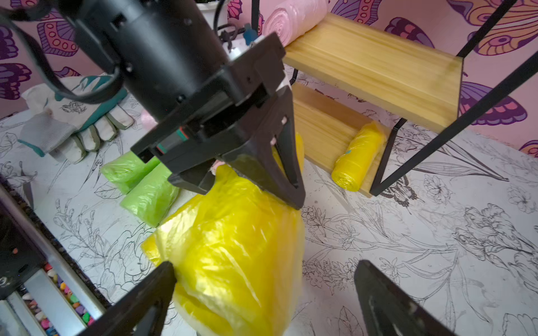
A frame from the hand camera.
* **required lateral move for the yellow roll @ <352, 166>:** right
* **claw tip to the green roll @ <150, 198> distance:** 0.253 m
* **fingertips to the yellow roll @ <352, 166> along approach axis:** 0.238 m
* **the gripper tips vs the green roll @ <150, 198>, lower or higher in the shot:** lower
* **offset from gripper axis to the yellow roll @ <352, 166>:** right by 0.153 m and down by 0.064 m
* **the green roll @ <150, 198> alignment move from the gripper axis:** left by 0.172 m and down by 0.081 m
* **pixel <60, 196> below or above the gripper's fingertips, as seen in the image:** above
